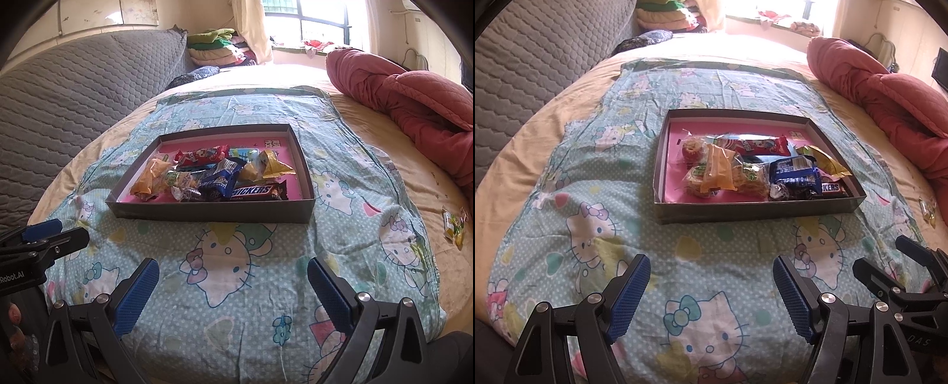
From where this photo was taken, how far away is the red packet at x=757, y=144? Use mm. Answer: 291 millimeters.
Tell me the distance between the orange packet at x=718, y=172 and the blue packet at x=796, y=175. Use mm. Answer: 106 millimeters.
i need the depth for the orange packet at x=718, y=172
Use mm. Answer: 224 millimeters.
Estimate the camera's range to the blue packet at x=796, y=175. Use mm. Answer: 247 millimeters.
